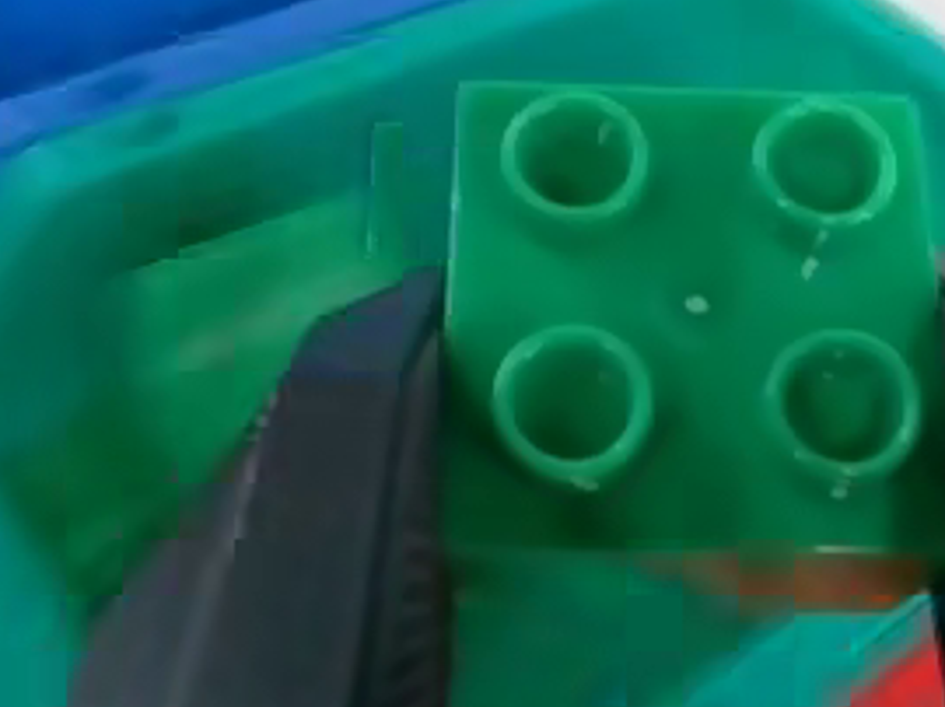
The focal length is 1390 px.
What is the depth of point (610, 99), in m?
0.09
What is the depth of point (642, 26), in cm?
25.2
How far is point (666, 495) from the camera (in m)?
0.08
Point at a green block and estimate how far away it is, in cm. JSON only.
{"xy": [691, 274], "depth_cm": 8.8}
